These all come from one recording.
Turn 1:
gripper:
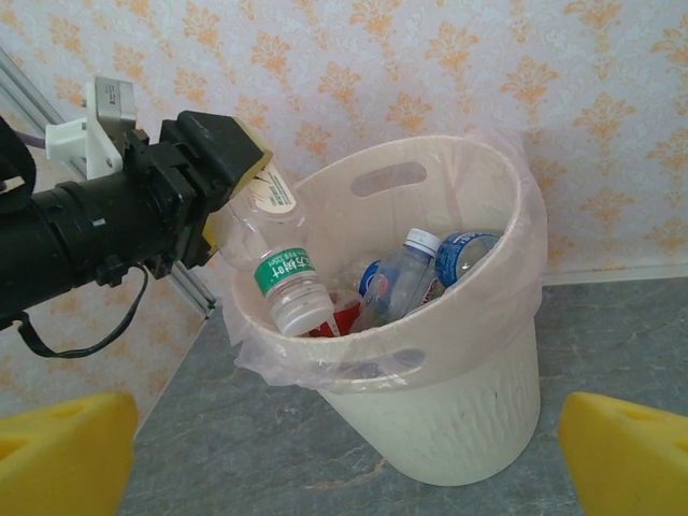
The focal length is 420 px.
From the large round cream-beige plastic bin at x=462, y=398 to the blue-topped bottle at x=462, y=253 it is one hundred twenty-seven millimetres.
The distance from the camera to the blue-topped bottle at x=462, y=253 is three hundred eighty-three millimetres.
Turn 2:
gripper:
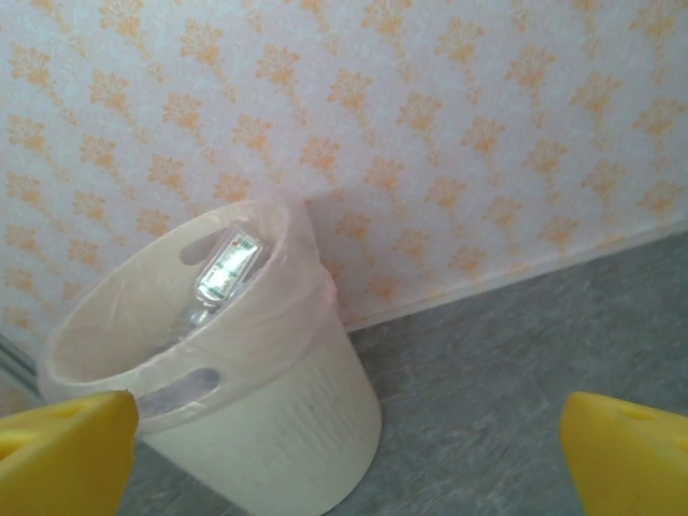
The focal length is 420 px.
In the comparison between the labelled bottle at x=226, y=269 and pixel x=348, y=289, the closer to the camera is the labelled bottle at x=226, y=269.
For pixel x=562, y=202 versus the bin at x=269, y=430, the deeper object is pixel x=562, y=202.
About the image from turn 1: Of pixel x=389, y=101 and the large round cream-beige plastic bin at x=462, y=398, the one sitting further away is pixel x=389, y=101.
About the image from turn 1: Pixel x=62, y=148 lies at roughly two hundred ninety-four millimetres from the camera.
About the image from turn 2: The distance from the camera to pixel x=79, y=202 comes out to six hundred thirty millimetres.
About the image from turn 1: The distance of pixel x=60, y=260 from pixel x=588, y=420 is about two hundred forty-three millimetres.
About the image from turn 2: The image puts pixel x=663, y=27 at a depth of four hundred eighty-four millimetres.
